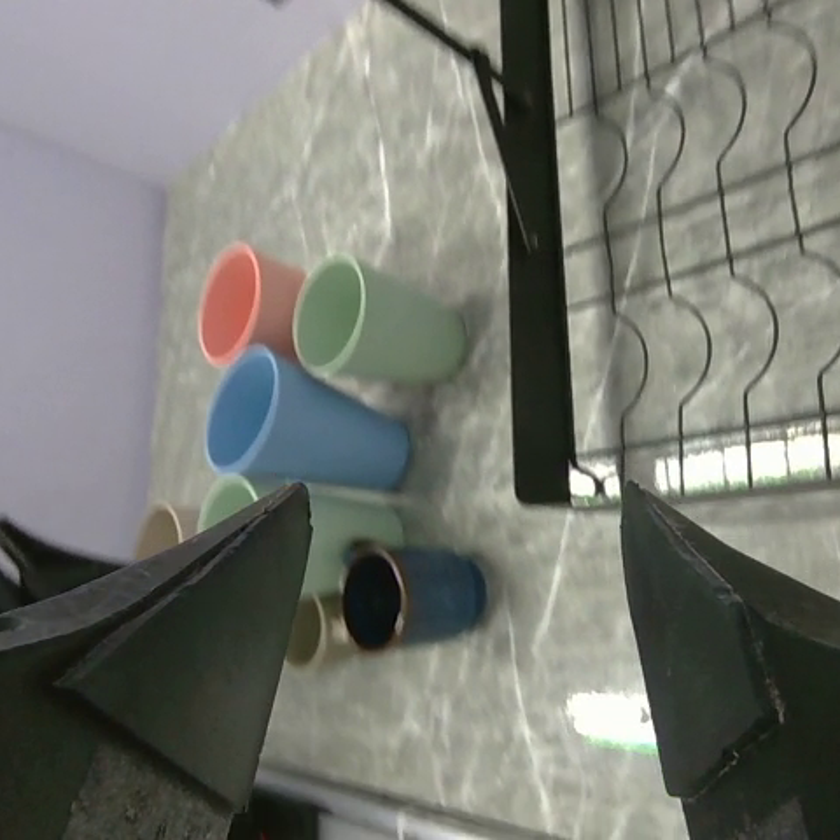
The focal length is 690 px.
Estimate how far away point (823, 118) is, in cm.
35.0
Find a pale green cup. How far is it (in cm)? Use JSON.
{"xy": [364, 324], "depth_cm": 41.6}
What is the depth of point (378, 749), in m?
0.515
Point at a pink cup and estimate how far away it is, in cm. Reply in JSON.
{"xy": [240, 287], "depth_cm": 52.1}
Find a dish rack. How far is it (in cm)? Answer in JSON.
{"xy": [770, 223], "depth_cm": 36.0}
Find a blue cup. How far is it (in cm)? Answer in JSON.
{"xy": [280, 420], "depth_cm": 42.9}
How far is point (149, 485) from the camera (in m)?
0.856
